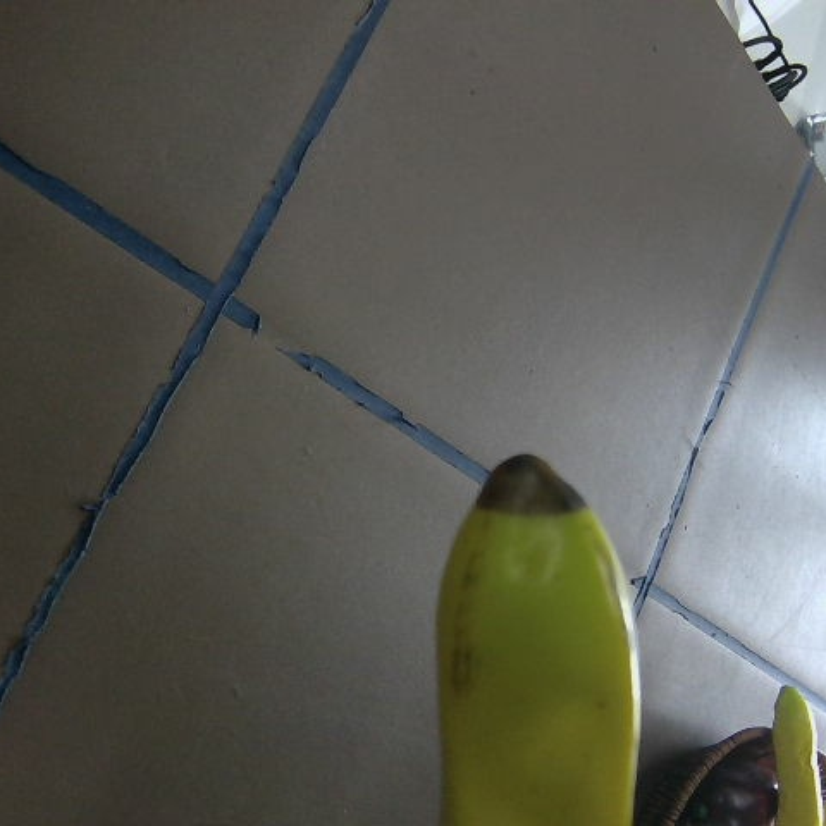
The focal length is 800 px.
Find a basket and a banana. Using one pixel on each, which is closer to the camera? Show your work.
Basket: at (668, 799), depth ≈ 59.0 cm
Banana: at (539, 684), depth ≈ 12.1 cm
Depths: 12.1 < 59.0
Closer to the camera: banana
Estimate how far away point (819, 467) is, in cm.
74.6
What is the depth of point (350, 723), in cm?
44.5
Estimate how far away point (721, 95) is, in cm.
60.2
